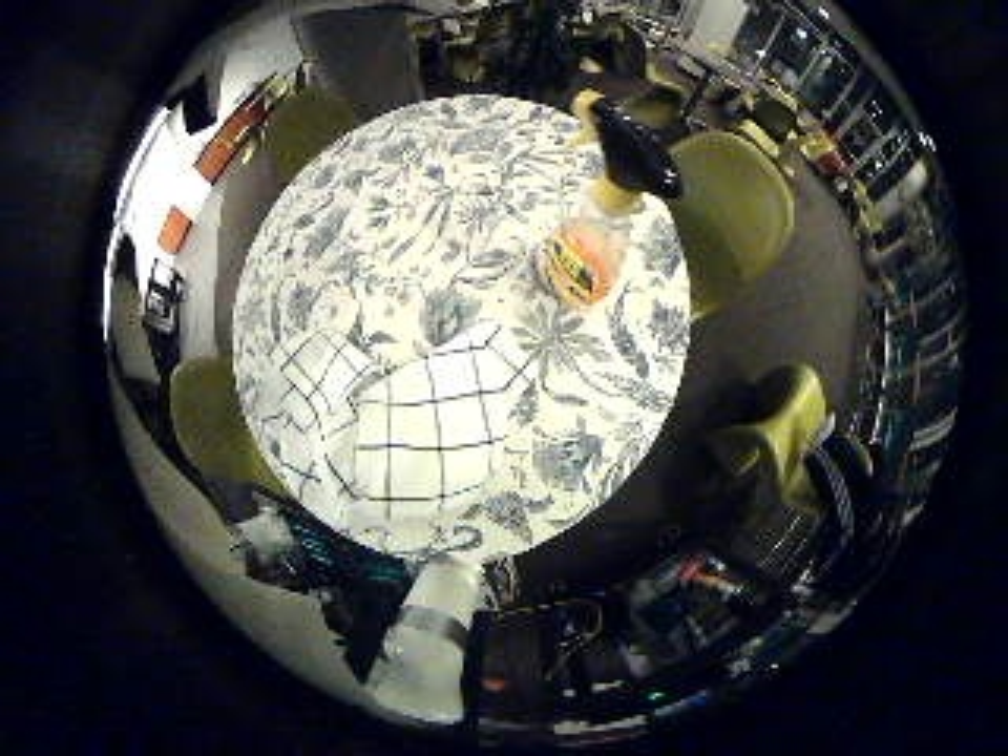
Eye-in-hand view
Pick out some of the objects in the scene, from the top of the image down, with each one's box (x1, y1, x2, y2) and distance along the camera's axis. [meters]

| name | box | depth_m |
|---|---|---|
| spray bottle | [539, 88, 680, 309] | 0.228 |
| white checkered cloth | [271, 321, 529, 523] | 0.222 |

